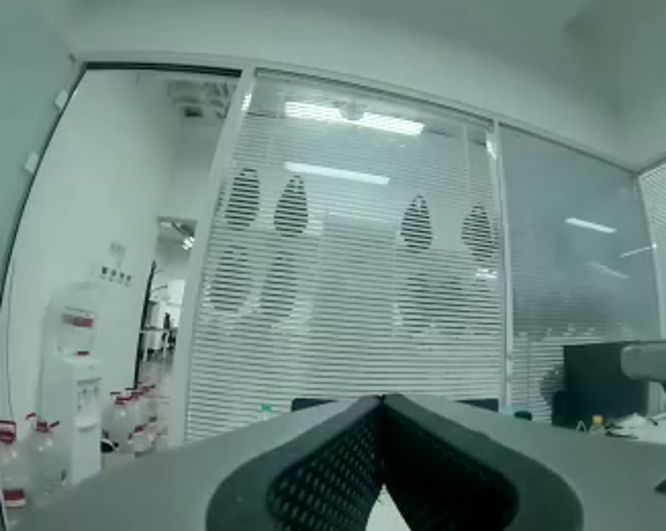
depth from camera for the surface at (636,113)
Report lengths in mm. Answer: 1409 mm
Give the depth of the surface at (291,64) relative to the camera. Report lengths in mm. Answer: 1274 mm
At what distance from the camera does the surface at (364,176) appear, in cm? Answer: 128.2 cm
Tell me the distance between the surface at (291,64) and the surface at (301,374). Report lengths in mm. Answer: 1337 mm
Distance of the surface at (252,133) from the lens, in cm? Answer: 125.0 cm
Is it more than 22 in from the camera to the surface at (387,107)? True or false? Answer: true
